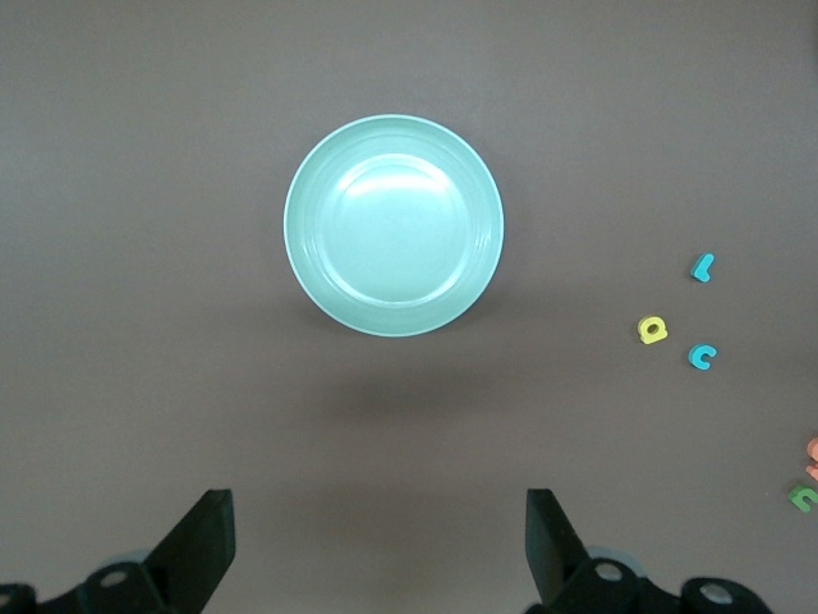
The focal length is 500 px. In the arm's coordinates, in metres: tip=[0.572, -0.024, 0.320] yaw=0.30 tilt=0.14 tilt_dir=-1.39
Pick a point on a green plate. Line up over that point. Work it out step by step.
Green plate: at (393, 211)
Spot straight below the gripper: (407, 302)
Gap right in the picture ≈ -0.013 m
Gap up in the picture ≈ 0.084 m
Picture right, in the arm's axes = (cos(yaw), sin(yaw)) = (cos(0.30), sin(0.30)) = (0.955, 0.296)
Picture up, in the arm's axes = (-sin(yaw), cos(yaw)) = (-0.296, 0.955)
Move = gap right · picture right + gap up · picture up = -0.013 · (0.955, 0.296) + 0.084 · (-0.296, 0.955) = (-0.037, 0.076) m
Goal = tip + move = (0.572, -0.024) + (-0.037, 0.076) = (0.535, 0.052) m
Length of the move = √((-0.037)² + 0.076²) = 0.085 m
Lined up to begin with (within 0.02 m)? 0.085 ≥ 0.02, so no
